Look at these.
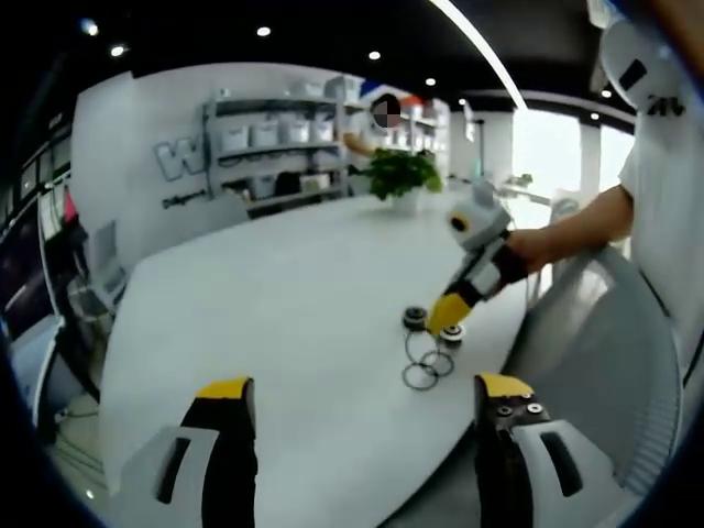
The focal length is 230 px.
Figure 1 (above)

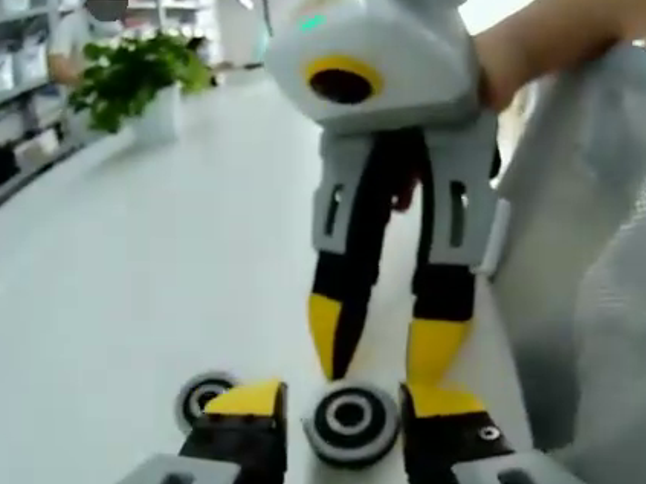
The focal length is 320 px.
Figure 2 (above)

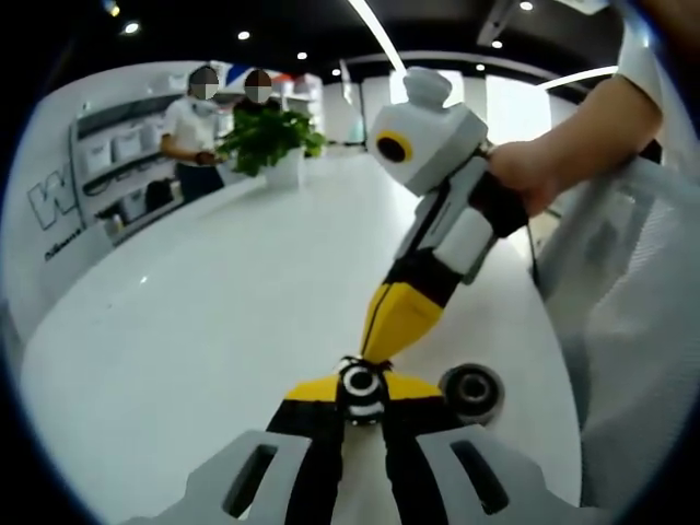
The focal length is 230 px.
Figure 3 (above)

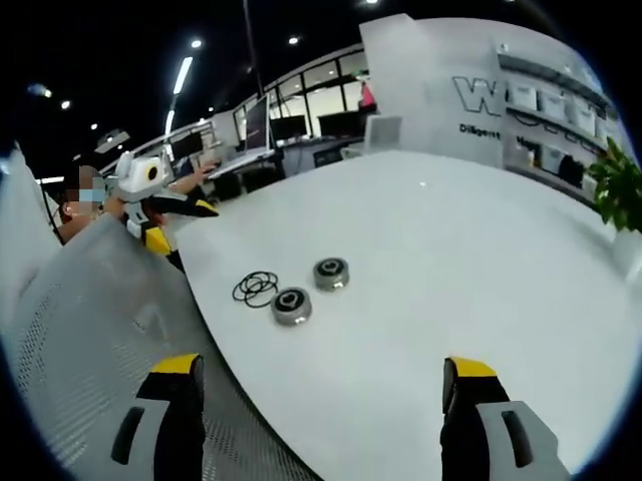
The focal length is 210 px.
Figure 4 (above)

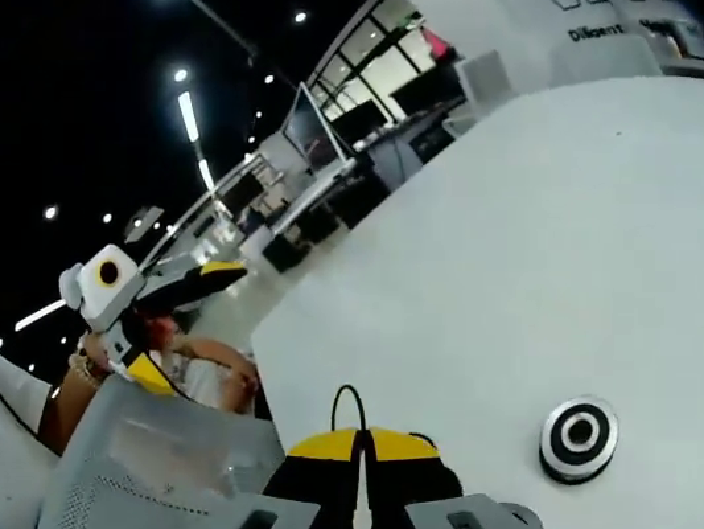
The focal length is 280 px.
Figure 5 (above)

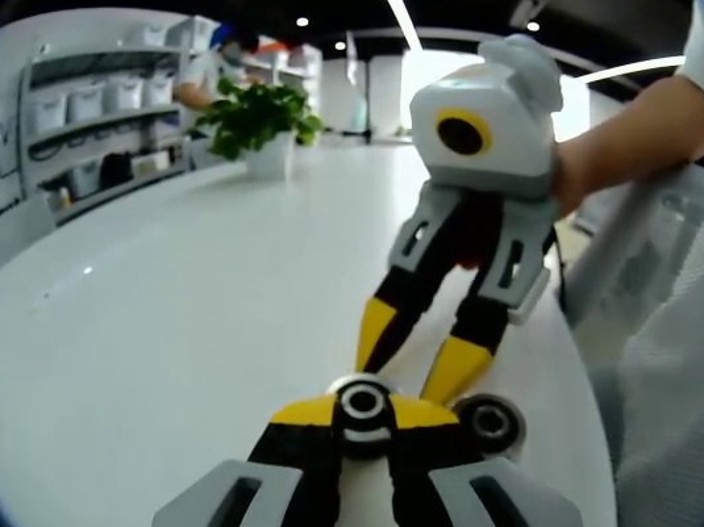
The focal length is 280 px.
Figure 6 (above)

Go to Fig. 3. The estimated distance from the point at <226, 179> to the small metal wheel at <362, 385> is 4.6 ft.
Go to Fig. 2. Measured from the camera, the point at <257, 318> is 0.7 ft away.
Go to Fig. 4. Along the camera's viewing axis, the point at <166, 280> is 0.9 ft out.
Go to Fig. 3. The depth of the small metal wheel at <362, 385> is 0.4 ft.
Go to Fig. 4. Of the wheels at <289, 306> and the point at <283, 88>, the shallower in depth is the wheels at <289, 306>.
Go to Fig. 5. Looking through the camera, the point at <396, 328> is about 0.8 ft away.
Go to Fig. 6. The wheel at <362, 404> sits 0.4 ft from the camera.
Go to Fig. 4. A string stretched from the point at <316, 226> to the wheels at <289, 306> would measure 0.7 ft.
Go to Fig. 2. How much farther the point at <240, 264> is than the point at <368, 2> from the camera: 0.6 ft.
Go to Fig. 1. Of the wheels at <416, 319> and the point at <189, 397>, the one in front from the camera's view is the point at <189, 397>.
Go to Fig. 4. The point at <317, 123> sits 12.0 ft from the camera.
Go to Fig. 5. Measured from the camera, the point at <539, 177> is 1.0 ft away.
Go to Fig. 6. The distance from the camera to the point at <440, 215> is 0.5 ft.
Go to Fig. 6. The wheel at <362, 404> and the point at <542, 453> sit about 0.3 ft from each other.
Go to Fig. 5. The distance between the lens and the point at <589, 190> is 0.7 ft.
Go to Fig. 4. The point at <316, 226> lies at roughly 1.2 ft from the camera.
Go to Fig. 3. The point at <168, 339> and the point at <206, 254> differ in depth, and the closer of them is the point at <168, 339>.
